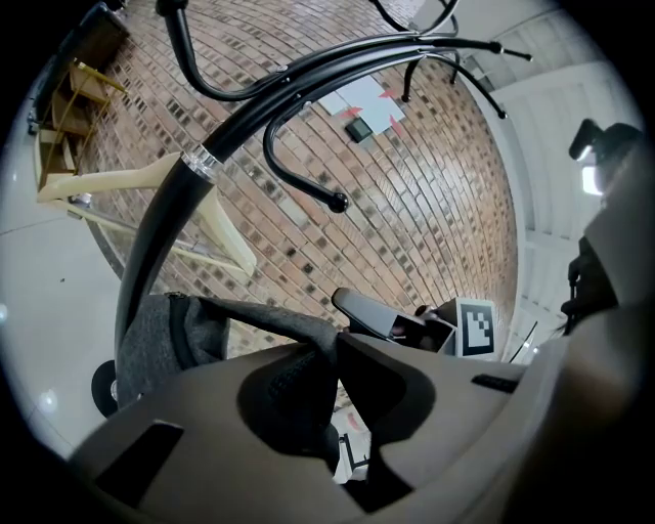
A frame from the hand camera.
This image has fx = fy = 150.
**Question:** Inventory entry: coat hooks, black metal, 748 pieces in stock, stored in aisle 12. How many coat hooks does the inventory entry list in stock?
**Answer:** The entry lists 748 pieces in stock.

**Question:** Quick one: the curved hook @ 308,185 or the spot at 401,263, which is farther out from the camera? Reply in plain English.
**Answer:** I'd go with the spot at 401,263.

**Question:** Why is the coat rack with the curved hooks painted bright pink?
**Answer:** It isn't pink; it's black.

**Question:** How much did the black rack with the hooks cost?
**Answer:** The photo can't show what the rack cost, so I can't tell.

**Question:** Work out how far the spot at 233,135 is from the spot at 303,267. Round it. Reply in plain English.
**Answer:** About 54cm apart.

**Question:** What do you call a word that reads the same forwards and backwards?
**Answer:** A word that reads the same both ways is called a palindrome.

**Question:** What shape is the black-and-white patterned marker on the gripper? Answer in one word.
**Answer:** Square

